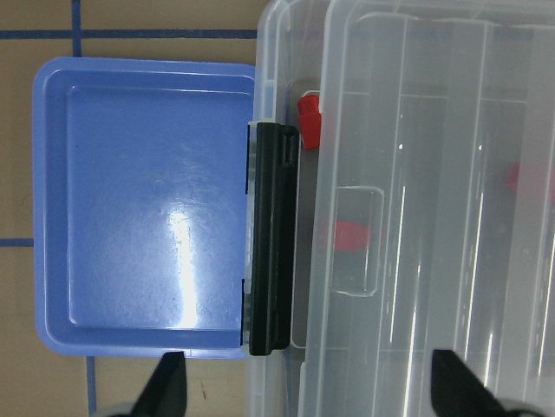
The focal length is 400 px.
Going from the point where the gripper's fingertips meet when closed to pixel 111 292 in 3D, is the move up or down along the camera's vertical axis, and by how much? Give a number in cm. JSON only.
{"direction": "down", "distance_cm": 4.2}

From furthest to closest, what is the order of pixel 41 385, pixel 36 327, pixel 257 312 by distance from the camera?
pixel 41 385
pixel 36 327
pixel 257 312

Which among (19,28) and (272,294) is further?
(19,28)

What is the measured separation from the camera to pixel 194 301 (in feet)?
1.588

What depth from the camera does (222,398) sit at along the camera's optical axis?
0.494 m

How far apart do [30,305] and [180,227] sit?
0.671ft

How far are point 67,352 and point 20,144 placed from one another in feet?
0.810

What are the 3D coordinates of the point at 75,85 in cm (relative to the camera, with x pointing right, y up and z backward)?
(-23.5, 14.1, -45.9)

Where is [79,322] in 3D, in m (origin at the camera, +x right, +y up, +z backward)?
(-0.243, -0.138, -0.482)

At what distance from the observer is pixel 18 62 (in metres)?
0.463

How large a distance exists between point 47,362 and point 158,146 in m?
0.296

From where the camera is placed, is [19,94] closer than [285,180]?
No

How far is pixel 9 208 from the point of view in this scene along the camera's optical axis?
0.472 metres

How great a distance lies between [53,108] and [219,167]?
196 millimetres

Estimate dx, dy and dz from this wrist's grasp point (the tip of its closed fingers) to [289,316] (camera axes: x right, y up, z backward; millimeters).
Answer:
(-5, -28, -159)

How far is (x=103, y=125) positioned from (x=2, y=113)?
0.120m

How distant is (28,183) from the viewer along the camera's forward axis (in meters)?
0.471

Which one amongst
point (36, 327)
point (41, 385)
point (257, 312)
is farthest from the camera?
point (41, 385)

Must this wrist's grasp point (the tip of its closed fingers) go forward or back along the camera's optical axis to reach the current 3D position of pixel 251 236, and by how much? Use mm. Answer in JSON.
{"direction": "forward", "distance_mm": 153}

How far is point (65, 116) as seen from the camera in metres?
0.463

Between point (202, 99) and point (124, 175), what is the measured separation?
0.127m

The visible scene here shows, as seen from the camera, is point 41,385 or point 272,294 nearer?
point 272,294

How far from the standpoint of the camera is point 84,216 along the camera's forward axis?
47.3cm

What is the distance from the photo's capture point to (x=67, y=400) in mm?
490

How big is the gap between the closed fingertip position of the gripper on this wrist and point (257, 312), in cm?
15.3

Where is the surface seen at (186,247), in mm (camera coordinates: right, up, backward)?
(-112, -46, -479)

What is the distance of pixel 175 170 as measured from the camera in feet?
1.549
